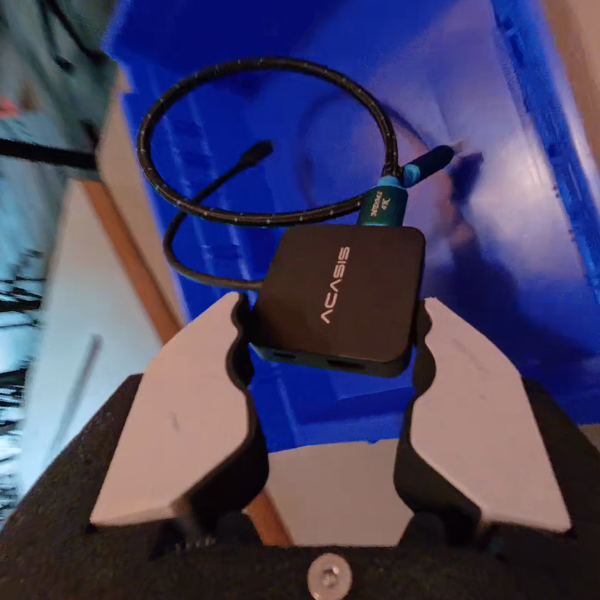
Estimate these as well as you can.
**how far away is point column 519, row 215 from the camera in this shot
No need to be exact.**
0.19 m.

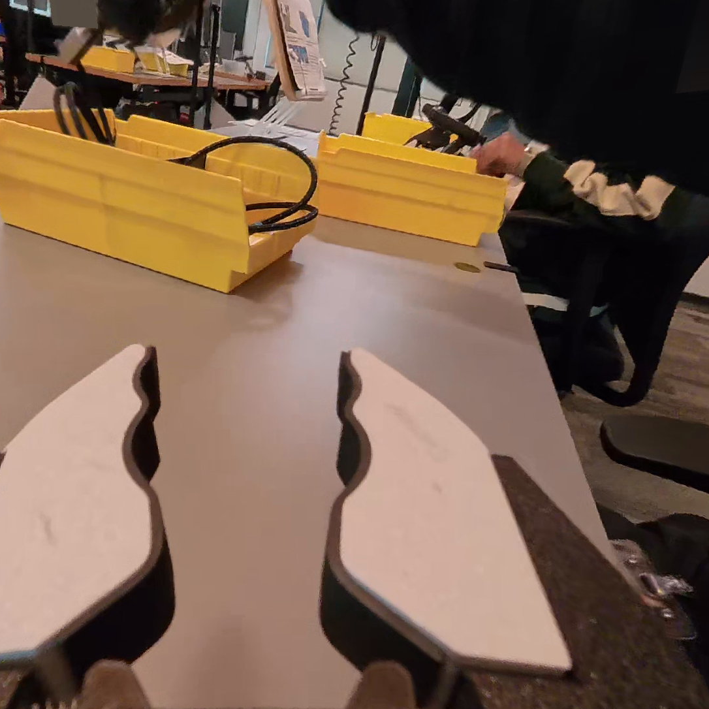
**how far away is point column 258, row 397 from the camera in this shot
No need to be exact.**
0.34 m.

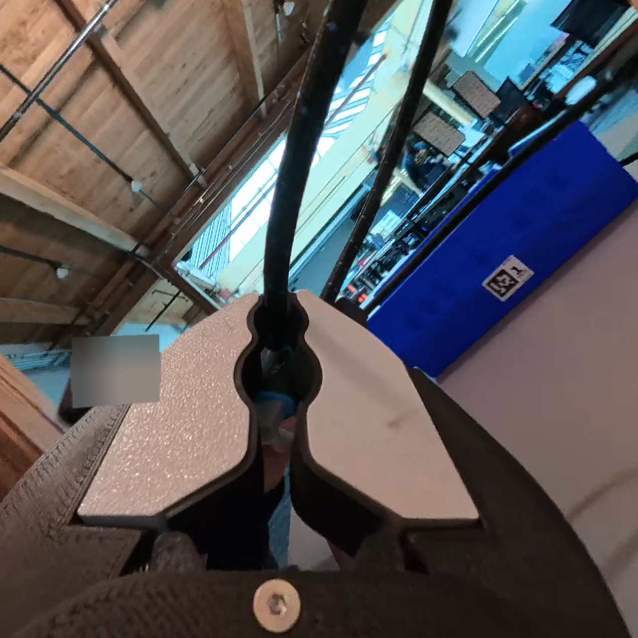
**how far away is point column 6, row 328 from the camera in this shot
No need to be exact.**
4.14 m.

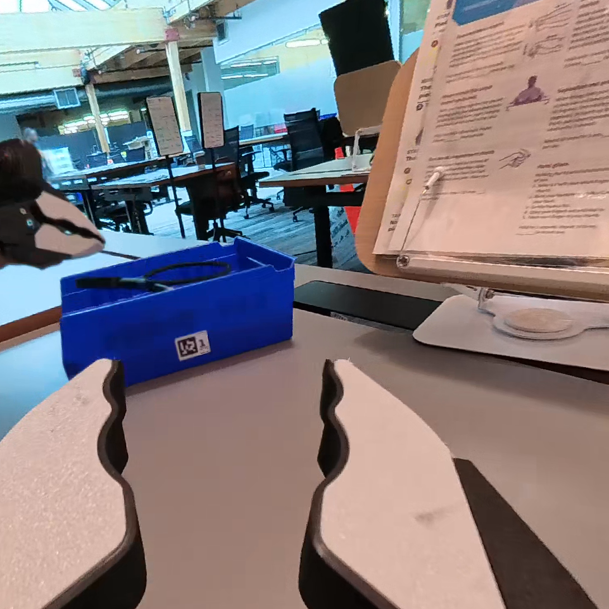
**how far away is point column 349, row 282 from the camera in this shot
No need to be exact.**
0.80 m.

